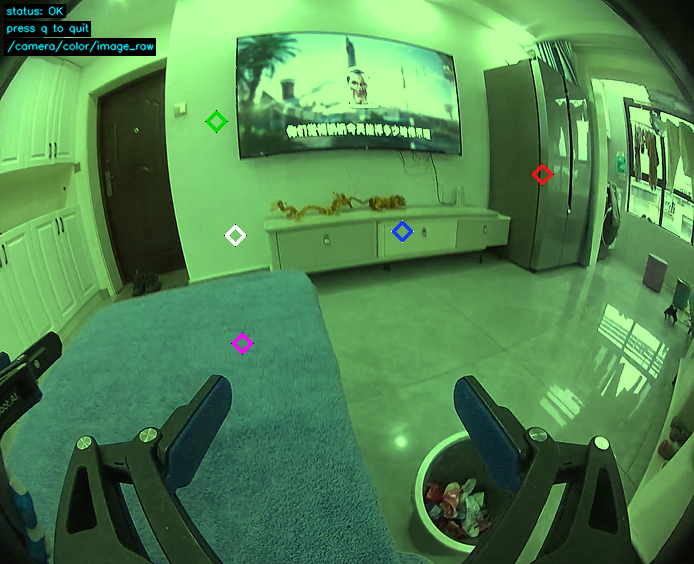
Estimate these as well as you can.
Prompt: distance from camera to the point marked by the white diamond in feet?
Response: 5.2 feet

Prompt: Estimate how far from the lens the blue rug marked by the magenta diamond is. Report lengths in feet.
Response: 1.2 feet

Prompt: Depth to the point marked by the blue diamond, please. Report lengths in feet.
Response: 5.2 feet

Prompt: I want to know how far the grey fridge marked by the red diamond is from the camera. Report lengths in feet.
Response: 4.4 feet

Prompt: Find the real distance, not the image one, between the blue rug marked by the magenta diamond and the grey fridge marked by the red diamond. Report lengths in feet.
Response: 6.9 feet

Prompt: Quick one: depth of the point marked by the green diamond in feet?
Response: 4.0 feet

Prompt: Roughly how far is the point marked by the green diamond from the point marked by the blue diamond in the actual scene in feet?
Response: 4.5 feet

